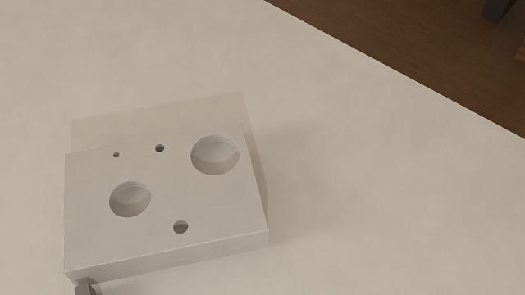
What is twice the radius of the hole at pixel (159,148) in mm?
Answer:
around 8 millimeters
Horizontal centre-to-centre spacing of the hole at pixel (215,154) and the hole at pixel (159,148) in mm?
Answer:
around 47 millimeters
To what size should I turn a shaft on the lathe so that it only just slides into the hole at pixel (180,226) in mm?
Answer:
around 11 millimeters
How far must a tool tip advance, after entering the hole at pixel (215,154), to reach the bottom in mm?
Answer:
around 10 millimeters
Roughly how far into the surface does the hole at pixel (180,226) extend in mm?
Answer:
around 8 millimeters
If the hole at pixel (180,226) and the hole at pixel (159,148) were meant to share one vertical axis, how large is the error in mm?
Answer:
around 75 millimeters
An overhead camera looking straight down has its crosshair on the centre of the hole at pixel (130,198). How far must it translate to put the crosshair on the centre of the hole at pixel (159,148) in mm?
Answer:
around 50 millimeters
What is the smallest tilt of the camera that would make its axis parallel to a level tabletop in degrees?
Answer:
around 55 degrees
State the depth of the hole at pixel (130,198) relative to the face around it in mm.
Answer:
around 10 millimeters
